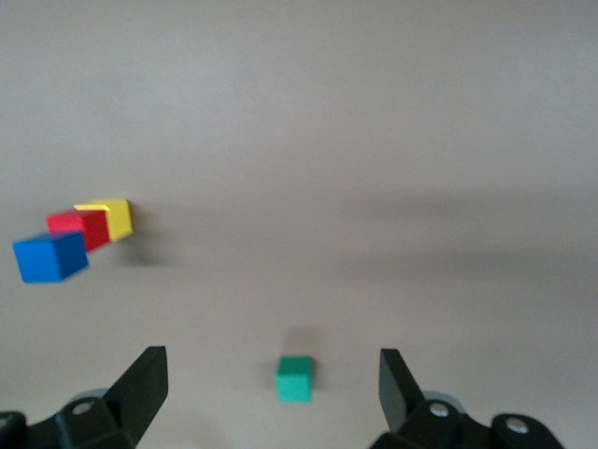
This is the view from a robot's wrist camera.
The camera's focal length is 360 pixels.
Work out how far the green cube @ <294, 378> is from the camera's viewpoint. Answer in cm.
Around 53.2 centimeters.
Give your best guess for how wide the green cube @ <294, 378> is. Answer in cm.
Around 5.6 centimeters.
